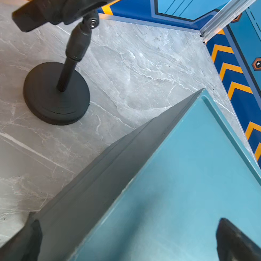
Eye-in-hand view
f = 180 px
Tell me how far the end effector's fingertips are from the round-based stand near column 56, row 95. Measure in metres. Approximately 0.278 metres.
